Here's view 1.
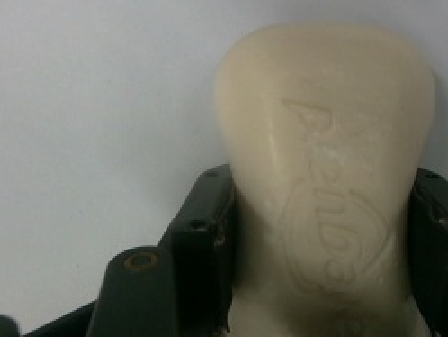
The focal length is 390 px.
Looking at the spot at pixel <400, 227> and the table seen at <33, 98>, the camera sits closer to the spot at pixel <400, 227>.
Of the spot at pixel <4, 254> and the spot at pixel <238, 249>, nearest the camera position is the spot at pixel <238, 249>.
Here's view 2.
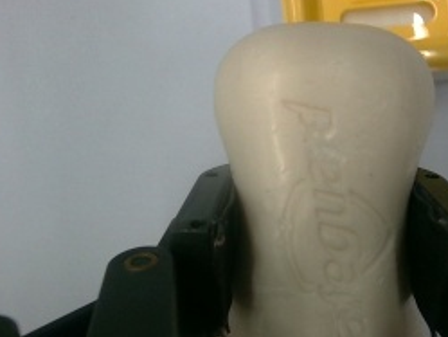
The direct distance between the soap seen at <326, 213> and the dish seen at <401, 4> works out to one hundred forty-five millimetres.
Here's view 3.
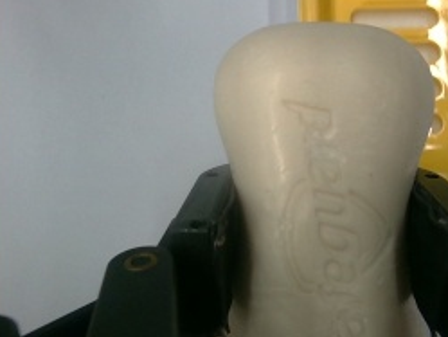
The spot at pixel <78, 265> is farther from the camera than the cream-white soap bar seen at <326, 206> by one hundred forty-four millimetres.
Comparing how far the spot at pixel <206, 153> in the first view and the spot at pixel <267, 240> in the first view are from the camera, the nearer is the spot at pixel <267, 240> in the first view.
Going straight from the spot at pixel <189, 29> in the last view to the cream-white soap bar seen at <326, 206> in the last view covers one hundred sixty-five millimetres.
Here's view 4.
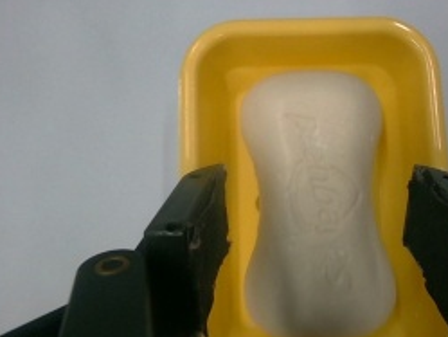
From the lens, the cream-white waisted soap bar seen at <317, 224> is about one hundred twenty-one millimetres away.
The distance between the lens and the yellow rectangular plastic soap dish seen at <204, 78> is one hundred forty-eight millimetres.
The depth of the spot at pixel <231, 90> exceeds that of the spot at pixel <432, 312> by thirty-seven millimetres.
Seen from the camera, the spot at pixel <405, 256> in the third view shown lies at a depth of seventy-five millimetres.
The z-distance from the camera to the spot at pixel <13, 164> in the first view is one hundred twenty-four millimetres.
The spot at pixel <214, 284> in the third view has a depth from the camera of sixty-nine millimetres.
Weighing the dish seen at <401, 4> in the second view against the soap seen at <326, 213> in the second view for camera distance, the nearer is the soap.
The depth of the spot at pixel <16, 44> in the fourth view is one hundred ninety-three millimetres.
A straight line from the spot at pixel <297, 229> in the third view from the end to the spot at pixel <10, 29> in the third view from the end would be one hundred ninety-five millimetres long.
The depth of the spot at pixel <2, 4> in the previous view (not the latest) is two hundred twenty-three millimetres.
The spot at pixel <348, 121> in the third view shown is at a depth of sixty-five millimetres.
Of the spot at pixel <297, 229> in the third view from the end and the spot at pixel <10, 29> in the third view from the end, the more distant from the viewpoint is the spot at pixel <10, 29> in the third view from the end.
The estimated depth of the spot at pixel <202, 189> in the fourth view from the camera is ninety-one millimetres.
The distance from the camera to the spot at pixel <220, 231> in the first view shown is seventy millimetres.
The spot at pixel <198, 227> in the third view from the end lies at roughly seventy-one millimetres from the camera.
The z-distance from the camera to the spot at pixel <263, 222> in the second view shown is seventy-two millimetres.
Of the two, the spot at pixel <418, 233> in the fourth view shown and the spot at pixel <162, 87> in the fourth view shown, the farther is the spot at pixel <162, 87> in the fourth view shown.
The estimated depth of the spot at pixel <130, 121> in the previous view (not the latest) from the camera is two hundred ten millimetres.
